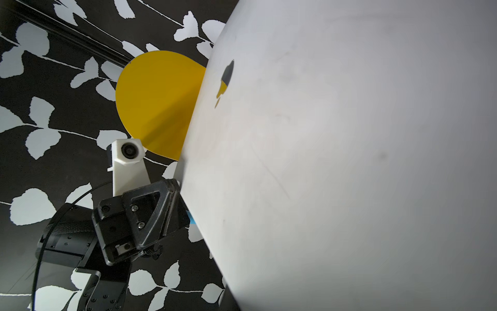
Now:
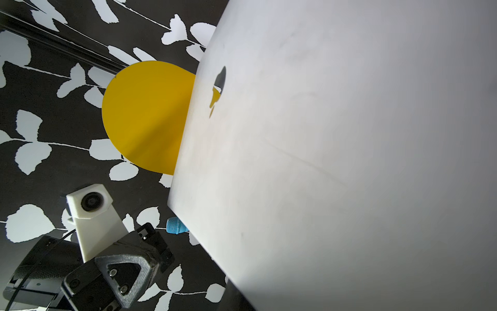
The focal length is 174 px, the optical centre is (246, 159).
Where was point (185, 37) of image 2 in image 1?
[196, 34]
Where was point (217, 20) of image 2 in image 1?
[227, 18]
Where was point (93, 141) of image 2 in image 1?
[101, 132]
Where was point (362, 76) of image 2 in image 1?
out of view
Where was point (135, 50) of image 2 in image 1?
[148, 46]
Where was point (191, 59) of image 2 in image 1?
[201, 56]
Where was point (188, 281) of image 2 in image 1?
[185, 278]
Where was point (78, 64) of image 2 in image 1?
[92, 58]
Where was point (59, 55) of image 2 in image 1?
[75, 48]
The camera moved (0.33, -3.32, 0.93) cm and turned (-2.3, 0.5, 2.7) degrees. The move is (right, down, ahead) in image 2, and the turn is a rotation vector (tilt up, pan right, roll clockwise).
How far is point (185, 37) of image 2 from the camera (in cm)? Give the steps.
Same point in image 1: (196, 34)
Lens distortion: small, but non-square pixels can throw off triangulation
Depth by eye ~ 41.3 cm
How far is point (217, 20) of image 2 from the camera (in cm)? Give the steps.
Same point in image 1: (227, 18)
Lens distortion: small, but non-square pixels can throw off triangulation
Depth by eye ~ 34.9 cm
